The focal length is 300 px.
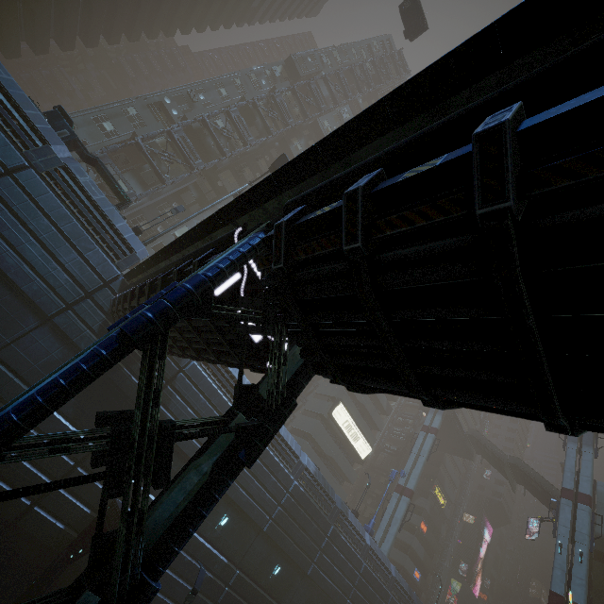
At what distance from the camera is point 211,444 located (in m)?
5.35

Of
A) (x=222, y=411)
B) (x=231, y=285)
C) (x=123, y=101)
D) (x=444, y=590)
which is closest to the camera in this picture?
(x=231, y=285)

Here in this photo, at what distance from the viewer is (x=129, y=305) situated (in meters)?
11.6

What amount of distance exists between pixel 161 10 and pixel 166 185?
1150 inches

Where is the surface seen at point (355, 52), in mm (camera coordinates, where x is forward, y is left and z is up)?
(55125, -9733, 45564)

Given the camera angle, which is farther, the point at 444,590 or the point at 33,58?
the point at 444,590

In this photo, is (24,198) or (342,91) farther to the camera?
(342,91)

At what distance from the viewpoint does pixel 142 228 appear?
29.9 metres

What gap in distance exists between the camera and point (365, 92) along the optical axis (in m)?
51.7

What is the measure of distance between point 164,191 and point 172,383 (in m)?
21.2

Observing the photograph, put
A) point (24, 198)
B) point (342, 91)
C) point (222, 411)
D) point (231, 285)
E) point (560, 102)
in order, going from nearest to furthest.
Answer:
1. point (560, 102)
2. point (231, 285)
3. point (24, 198)
4. point (222, 411)
5. point (342, 91)

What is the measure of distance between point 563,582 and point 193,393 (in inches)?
1324

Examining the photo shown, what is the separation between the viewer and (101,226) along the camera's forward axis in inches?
622

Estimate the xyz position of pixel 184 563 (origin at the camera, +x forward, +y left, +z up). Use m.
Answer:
(16.69, 6.49, -14.47)

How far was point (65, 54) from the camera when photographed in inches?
2056

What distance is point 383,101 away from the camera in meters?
3.87

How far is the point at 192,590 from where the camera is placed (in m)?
12.6

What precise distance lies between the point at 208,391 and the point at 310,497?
41.4ft

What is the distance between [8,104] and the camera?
13.6m

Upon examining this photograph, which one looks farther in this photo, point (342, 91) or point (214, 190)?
point (342, 91)

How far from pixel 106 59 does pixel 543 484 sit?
100847 mm

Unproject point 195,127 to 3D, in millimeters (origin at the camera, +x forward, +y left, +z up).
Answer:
(32438, 11404, 18702)

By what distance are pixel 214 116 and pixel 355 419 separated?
42.3 metres
